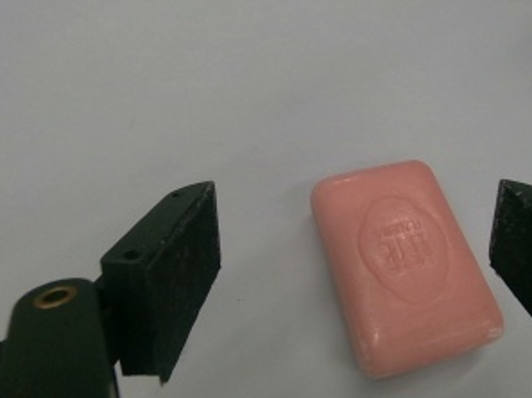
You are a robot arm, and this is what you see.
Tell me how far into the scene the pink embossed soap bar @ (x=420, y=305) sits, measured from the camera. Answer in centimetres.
13.4 cm
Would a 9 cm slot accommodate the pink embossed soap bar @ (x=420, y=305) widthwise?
yes
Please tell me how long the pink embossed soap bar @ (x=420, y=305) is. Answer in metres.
0.075 m
